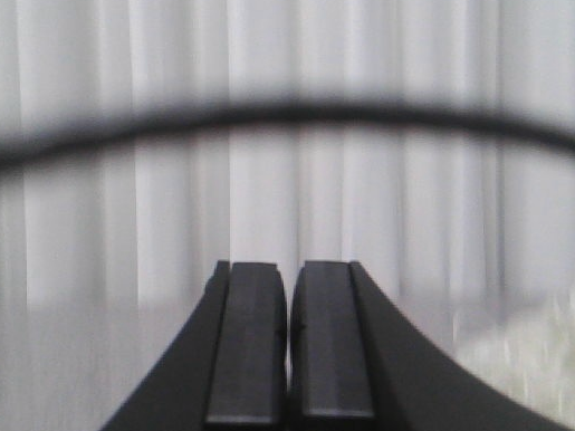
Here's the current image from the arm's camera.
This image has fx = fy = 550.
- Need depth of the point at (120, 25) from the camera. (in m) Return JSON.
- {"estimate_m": 0.663}
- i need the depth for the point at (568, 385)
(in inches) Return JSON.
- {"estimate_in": 14.1}
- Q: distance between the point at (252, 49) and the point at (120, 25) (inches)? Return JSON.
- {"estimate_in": 6.5}
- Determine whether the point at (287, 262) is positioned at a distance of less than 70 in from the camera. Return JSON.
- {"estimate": true}
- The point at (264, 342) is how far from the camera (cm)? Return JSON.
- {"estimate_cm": 8.9}
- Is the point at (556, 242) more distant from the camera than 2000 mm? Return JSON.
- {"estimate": false}
